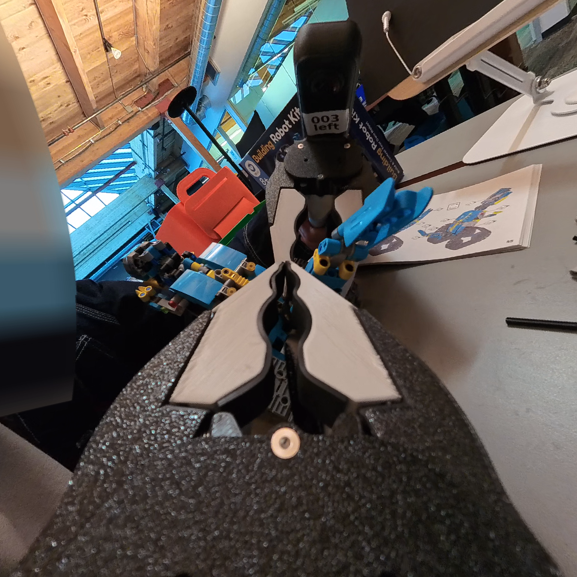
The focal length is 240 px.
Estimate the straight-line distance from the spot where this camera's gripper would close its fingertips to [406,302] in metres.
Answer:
0.14

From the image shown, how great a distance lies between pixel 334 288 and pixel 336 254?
1.04 inches

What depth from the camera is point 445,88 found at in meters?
1.48

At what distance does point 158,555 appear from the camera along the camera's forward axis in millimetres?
38

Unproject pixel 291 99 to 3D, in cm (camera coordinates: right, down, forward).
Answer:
(0.6, -30.4, 39.0)

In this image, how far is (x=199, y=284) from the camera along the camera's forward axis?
0.698 ft

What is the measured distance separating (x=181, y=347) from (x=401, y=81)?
41.0 cm

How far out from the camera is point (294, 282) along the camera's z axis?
11.9 centimetres

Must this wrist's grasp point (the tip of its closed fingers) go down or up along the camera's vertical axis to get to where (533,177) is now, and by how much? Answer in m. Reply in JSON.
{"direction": "up", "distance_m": 0.092}

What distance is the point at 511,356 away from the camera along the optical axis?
0.482ft

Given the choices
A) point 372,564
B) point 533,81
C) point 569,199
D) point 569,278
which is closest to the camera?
point 372,564

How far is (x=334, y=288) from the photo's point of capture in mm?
158

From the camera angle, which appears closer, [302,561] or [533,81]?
[302,561]

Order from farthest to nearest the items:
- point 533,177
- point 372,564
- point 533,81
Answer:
point 533,81, point 533,177, point 372,564

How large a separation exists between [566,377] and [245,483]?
0.563 feet

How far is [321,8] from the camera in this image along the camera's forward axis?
327.0 centimetres

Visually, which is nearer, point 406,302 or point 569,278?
point 569,278

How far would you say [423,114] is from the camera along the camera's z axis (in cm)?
199.6

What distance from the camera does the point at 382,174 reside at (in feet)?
1.38

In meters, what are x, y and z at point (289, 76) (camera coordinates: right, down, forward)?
(0.013, -3.665, 4.179)

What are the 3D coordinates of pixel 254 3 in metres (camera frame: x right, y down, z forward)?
(-0.488, -4.150, 3.528)

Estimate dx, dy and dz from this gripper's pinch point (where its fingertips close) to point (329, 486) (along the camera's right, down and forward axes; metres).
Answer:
(0.008, 0.052, -0.107)

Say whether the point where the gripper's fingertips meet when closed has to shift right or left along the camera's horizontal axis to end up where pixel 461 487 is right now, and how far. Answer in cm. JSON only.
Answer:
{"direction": "right", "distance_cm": 3.5}

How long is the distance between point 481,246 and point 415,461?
235 mm

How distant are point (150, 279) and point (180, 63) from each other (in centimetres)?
669.0

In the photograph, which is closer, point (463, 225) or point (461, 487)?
point (461, 487)

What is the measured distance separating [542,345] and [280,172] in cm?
22.9
